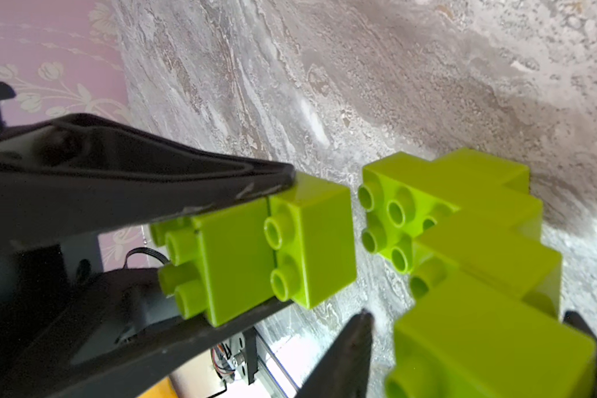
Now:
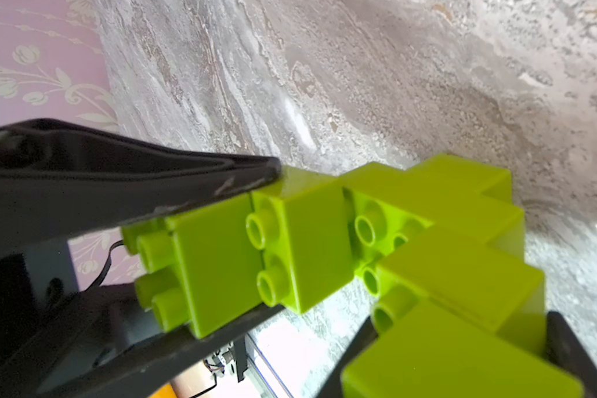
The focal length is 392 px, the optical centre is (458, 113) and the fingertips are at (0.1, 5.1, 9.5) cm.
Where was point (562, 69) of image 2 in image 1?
[547, 55]
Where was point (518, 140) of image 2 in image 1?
[512, 121]
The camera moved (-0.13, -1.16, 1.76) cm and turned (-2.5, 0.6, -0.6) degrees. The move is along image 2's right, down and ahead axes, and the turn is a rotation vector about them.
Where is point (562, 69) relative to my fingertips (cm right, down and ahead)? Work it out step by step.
Same point in image 1: (547, 55)
Lens distortion: small
With the camera's turn undone = (547, 55) rotated by (2.5, -0.6, 0.6) degrees = (544, 38)
Shift in y = 38 - 69 = -31 px
Pixels from centre = 38 - 113 = -75 px
Depth = (focal length × move down - pixels from centre × move ahead) / shift = (392 × (-1.16) - (-75) × 1.76) / (-31) = (-454.72 - (-132)) / (-31) = -322.72 / (-31) = 10.4 cm
Right of the camera = (x - centre x) × depth / focal length = (562 - 458) × 10.4 / 392 = 2.8 cm
Down from the camera = (y - centre y) × depth / focal length = (69 - 113) × 10.4 / 392 = -1.2 cm
From the fingertips = (right, down, depth) - fingertips = (2.8, -1.2, 10.4) - (0.1, 5.1, 9.5) = (2.7, -6.3, 0.9) cm
Between the fingers? no
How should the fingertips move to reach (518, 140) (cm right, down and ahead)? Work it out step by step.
Same point in image 1: (512, 121)
Lens distortion: small
With the camera's turn undone = (512, 121) rotated by (2.5, -0.6, 0.6) degrees = (508, 104)
Shift in y = 104 - 140 = -36 px
Pixels from centre = 104 - 113 = -9 px
Depth = (focal length × move down - pixels from centre × move ahead) / shift = (392 × (-1.16) - (-9) × 1.76) / (-36) = (-454.72 - (-15.84)) / (-36) = -438.88 / (-36) = 12.2 cm
Right of the camera = (x - centre x) × depth / focal length = (518 - 458) × 12.2 / 392 = 1.9 cm
Down from the camera = (y - centre y) × depth / focal length = (140 - 113) × 12.2 / 392 = 0.8 cm
From the fingertips = (right, down, depth) - fingertips = (1.9, 0.8, 12.2) - (0.1, 5.1, 9.5) = (1.8, -4.3, 2.7) cm
Between the fingers? no
